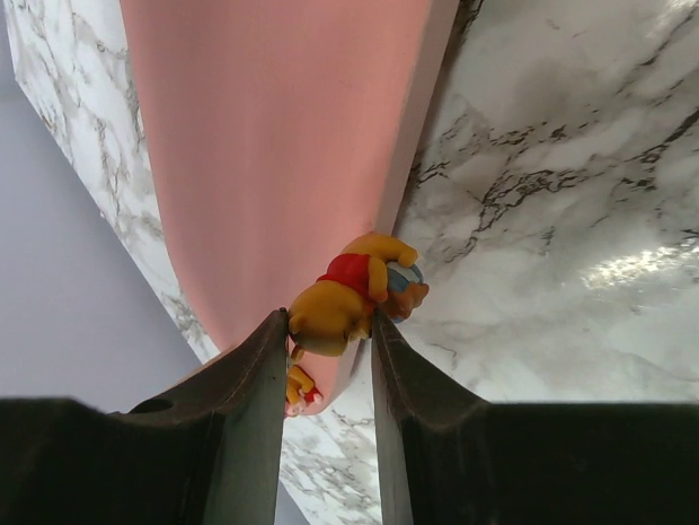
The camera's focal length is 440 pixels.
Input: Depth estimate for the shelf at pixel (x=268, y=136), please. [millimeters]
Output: About 191 millimeters
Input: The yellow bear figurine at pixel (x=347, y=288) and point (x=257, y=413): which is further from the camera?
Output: The yellow bear figurine at pixel (x=347, y=288)
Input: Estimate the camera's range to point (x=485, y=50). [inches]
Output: About 5.6 inches
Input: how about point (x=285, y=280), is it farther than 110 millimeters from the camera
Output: Yes
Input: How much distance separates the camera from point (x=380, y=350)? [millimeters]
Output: About 108 millimeters
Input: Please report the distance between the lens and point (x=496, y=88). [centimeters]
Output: About 14.4 centimeters
